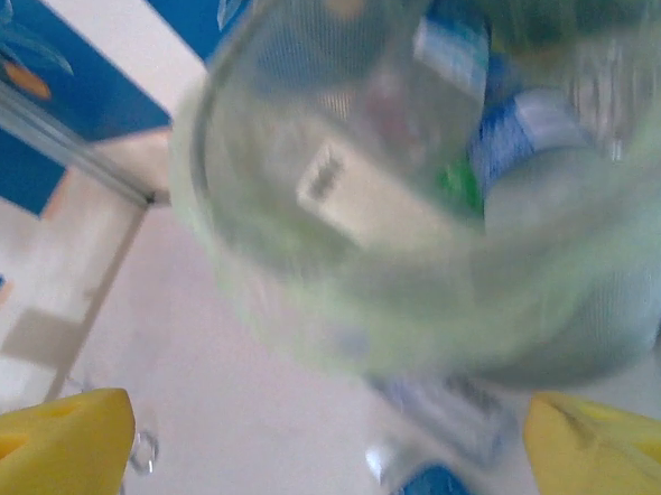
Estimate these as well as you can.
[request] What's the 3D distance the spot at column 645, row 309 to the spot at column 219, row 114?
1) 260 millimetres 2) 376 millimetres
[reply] 1) 260 millimetres
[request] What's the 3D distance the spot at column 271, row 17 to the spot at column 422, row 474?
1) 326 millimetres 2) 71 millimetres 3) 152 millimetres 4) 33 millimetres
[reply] 1) 326 millimetres
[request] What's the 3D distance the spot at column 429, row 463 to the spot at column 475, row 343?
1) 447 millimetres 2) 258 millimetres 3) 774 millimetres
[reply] 2) 258 millimetres
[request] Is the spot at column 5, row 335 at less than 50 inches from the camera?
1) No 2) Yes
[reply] 2) Yes
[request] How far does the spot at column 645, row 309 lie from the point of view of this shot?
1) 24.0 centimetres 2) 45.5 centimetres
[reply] 1) 24.0 centimetres
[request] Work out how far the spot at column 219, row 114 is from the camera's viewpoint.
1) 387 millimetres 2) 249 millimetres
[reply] 2) 249 millimetres
